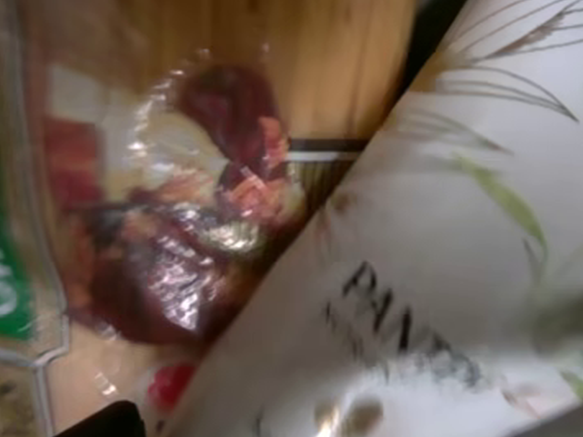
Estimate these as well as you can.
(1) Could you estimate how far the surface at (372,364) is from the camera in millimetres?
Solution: 75mm
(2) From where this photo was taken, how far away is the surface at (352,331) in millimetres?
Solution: 76mm
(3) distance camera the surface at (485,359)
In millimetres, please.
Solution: 74mm
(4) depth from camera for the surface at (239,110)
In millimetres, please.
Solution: 84mm
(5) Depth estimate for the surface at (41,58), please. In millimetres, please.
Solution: 82mm
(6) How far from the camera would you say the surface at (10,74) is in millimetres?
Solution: 84mm
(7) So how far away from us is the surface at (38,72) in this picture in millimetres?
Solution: 83mm
